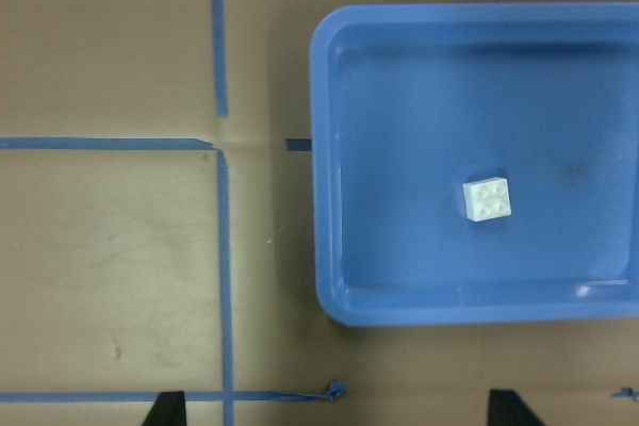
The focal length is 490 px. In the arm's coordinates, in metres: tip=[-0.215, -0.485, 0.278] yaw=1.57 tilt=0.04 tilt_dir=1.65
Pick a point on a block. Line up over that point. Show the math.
Block: pixel (486, 196)
Where the gripper would land: (305, 247)
Offset right in the picture ≈ 0.156 m
Offset up in the picture ≈ 0.044 m
Picture right, in the arm's axes = (cos(yaw), sin(yaw)) = (cos(1.57), sin(1.57)) = (0.001, 1.000)
Picture up, in the arm's axes = (-sin(yaw), cos(yaw)) = (-1.000, 0.001)
Move = offset right × picture right + offset up × picture up = 0.156 × (0.001, 1.000) + 0.044 × (-1.000, 0.001) = (-0.044, 0.156) m
New position = tip + move = (-0.215, -0.485) + (-0.044, 0.156) = (-0.259, -0.329) m
Length of the move = √((-0.044)² + 0.156²) = 0.162 m
Already lined up (within 0.02 m)? 0.162 ≥ 0.02, so no
